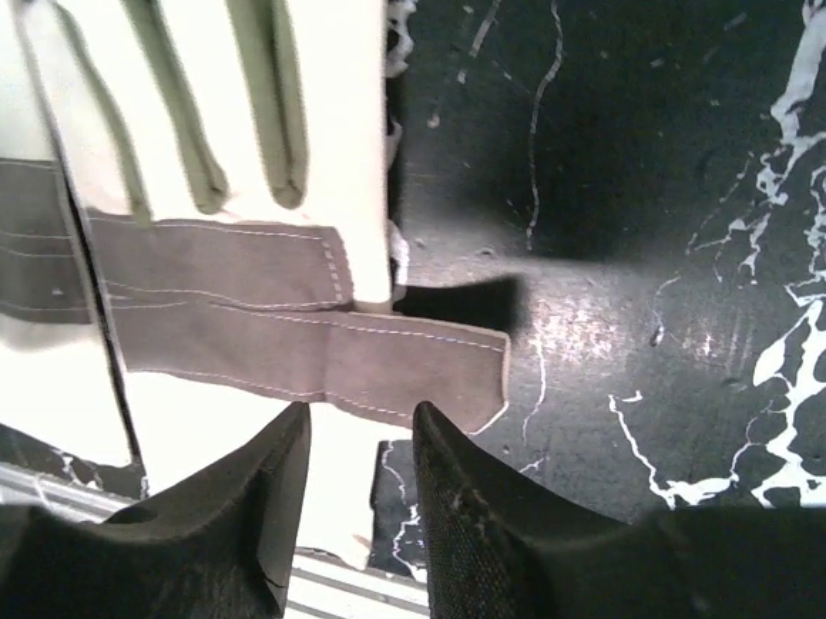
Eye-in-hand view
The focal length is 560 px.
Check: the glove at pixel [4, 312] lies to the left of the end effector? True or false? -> true
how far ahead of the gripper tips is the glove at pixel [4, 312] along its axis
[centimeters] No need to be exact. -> 10
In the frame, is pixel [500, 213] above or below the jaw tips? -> above
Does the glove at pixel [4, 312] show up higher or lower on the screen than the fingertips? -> higher
